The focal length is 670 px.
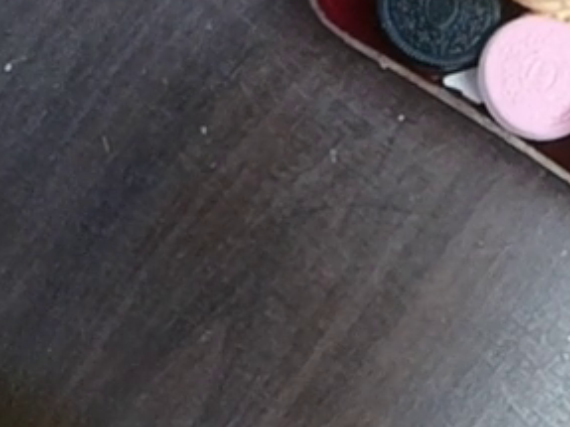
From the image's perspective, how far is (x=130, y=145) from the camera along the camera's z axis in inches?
10.05

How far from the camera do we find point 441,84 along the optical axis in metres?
0.24

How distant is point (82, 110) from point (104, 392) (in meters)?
0.11

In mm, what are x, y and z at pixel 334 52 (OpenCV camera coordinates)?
(18, -61, 248)

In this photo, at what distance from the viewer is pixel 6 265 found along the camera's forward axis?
260 mm

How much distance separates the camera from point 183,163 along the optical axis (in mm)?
253

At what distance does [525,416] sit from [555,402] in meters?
0.01

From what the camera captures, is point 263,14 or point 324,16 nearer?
point 324,16

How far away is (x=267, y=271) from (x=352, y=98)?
72 mm

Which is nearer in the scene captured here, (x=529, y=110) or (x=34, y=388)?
(x=529, y=110)

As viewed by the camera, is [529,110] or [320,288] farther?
[320,288]

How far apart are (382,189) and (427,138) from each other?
26mm

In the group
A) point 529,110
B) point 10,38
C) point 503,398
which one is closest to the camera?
point 529,110

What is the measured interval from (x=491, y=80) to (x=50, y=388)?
0.682 ft

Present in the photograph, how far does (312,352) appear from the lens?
247 millimetres

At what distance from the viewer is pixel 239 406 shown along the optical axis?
0.25 m

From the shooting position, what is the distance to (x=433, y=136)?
0.24 m

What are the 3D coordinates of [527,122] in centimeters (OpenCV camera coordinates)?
(8.3, -3.3, 22.0)

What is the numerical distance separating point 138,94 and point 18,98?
53 mm

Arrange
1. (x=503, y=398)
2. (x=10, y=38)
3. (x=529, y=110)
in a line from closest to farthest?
(x=529, y=110), (x=503, y=398), (x=10, y=38)

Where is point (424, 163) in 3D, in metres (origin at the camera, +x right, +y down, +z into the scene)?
(0.051, -0.019, 0.244)

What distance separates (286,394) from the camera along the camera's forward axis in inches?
9.77

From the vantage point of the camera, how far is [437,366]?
0.24m
